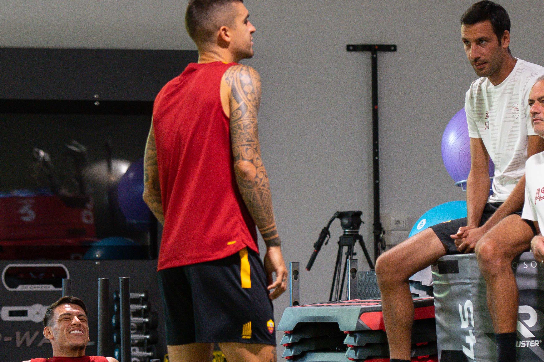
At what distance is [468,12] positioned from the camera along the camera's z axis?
8164 mm

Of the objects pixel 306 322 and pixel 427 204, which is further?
pixel 427 204

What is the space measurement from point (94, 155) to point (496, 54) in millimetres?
7182

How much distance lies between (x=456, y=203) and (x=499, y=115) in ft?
7.22

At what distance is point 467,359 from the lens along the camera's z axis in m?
7.86

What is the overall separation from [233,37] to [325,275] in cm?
866

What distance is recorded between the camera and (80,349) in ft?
28.2

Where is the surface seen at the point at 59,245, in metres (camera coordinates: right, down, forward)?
(-1.38, 0.42, 14.70)

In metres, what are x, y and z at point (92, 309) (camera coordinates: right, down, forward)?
(-1.15, 0.82, 14.49)

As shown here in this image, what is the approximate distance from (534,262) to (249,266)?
158cm

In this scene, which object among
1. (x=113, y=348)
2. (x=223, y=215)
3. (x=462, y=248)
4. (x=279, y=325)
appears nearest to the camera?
(x=223, y=215)

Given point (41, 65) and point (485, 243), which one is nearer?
point (485, 243)

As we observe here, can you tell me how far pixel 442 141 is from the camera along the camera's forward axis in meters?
13.5

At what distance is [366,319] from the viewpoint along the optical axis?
840 centimetres

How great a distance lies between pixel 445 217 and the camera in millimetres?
10253

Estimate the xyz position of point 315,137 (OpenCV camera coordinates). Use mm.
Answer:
(294, -298, 15506)

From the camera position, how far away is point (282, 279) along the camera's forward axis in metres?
6.37

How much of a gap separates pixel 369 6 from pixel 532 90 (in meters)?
8.35

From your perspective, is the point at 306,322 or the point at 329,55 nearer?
the point at 306,322

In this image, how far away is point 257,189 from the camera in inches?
253

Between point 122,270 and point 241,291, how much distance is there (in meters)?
8.28

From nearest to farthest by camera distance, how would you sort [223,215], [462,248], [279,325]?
1. [223,215]
2. [462,248]
3. [279,325]

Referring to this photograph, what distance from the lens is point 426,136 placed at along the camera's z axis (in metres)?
15.7
